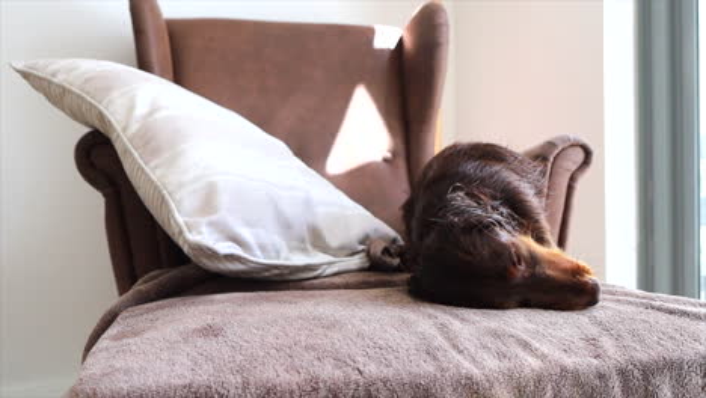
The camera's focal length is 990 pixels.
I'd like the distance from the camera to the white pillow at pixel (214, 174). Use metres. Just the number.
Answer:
1.294
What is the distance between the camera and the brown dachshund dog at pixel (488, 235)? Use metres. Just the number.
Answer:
1.174
